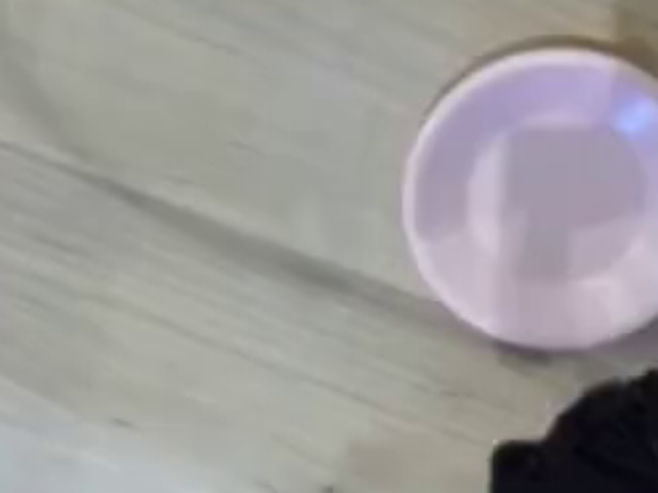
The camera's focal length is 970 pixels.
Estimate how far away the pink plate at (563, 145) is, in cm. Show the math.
Actual size ≈ 7.9 cm
Edges: (514, 343), (583, 50)
Size in pixels = √((583 - 514)² + (343 - 50)²) = 301 px
Depth = focal length · actual size / size in pixels = 970 · 7.9 / 301 = 25.5 cm
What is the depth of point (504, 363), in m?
0.28
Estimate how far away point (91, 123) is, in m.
0.26
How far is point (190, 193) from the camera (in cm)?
26.5
